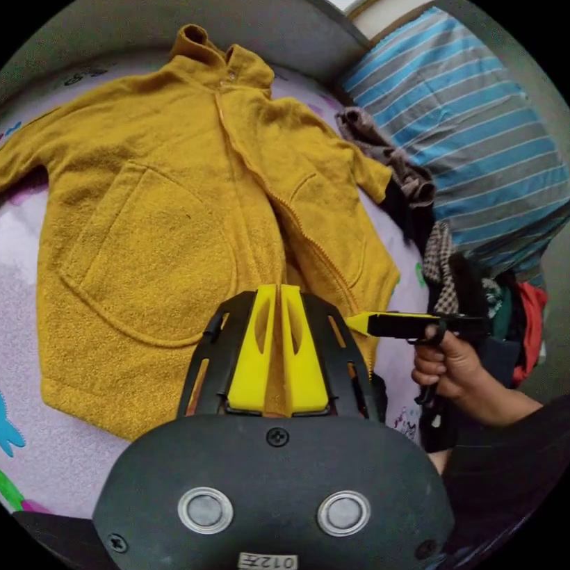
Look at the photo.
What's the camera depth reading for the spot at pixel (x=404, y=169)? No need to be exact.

25in

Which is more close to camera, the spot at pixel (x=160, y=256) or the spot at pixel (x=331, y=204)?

the spot at pixel (x=160, y=256)

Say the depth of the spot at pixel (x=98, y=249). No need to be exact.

6in

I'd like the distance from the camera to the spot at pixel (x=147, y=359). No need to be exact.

7in

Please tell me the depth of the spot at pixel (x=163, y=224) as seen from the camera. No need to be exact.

8in

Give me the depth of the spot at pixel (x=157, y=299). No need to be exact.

7in

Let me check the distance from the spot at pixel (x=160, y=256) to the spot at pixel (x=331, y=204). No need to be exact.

14in

